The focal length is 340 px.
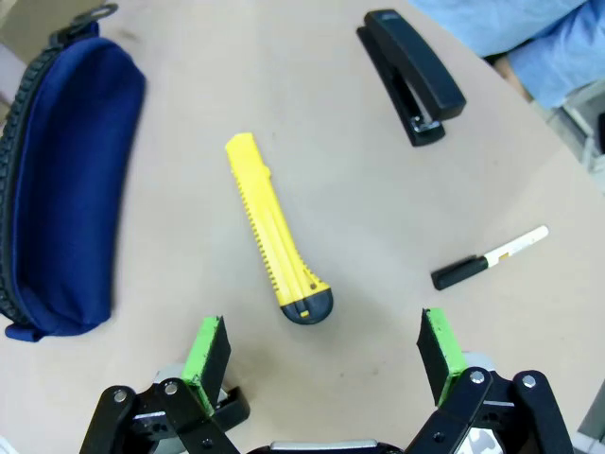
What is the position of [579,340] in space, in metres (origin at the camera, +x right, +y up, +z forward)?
(0.295, -0.112, 0.268)

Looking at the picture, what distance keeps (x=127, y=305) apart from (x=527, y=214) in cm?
34.5

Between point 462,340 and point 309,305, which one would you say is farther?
point 462,340

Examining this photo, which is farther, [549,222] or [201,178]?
[549,222]

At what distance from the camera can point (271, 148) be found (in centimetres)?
25.0

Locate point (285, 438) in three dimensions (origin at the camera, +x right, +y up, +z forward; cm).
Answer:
(-1.3, -15.3, 22.9)

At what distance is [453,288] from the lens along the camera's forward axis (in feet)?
0.836

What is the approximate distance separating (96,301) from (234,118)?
16.7 cm

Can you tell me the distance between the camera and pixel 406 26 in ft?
0.783

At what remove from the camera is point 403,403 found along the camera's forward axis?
24.1 cm

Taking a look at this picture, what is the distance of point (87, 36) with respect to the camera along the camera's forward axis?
17.4 cm

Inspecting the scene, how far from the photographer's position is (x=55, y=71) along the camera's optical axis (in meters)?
0.153

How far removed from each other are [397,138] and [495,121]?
0.111 meters

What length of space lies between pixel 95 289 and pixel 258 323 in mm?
117

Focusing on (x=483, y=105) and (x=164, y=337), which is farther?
(x=483, y=105)

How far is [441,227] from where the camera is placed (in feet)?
0.849

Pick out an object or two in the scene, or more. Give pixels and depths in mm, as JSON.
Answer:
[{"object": "yellow utility knife", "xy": [275, 237], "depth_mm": 230}]

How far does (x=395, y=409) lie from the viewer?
0.240 metres
